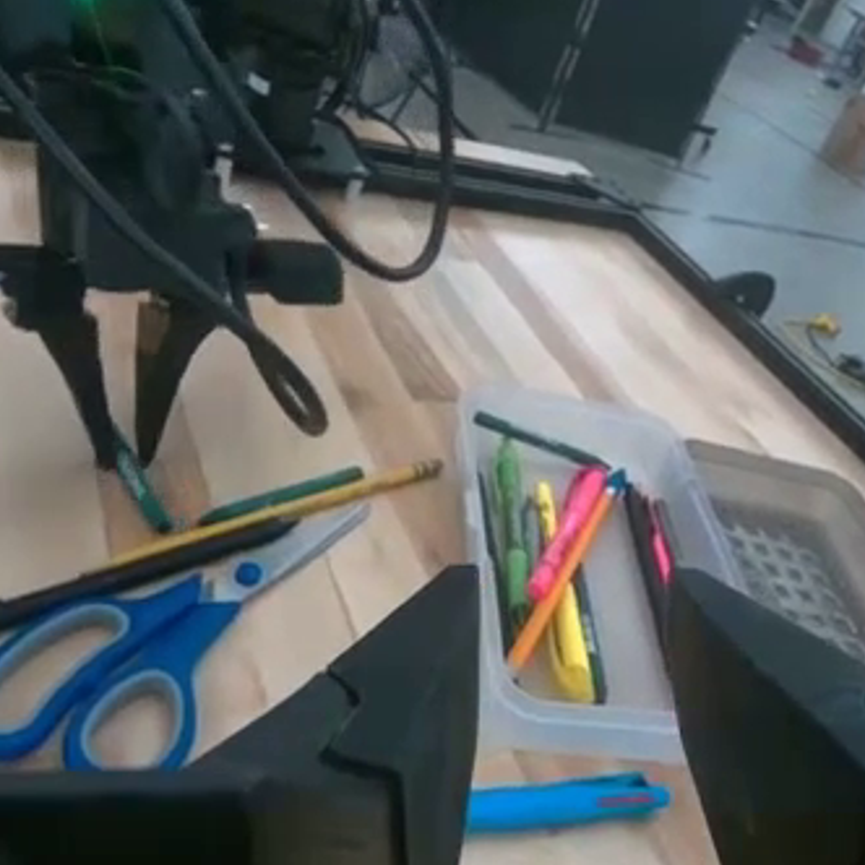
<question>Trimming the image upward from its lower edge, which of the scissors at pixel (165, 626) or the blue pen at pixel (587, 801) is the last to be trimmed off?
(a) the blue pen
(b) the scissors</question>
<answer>(b)</answer>
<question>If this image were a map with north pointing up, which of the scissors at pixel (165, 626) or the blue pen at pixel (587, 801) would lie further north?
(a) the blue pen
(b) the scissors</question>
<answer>(b)</answer>
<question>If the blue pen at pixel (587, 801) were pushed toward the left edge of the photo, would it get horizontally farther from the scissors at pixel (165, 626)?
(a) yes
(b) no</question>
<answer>(b)</answer>
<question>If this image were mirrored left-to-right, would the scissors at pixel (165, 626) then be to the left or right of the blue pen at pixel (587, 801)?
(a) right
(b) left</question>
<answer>(a)</answer>
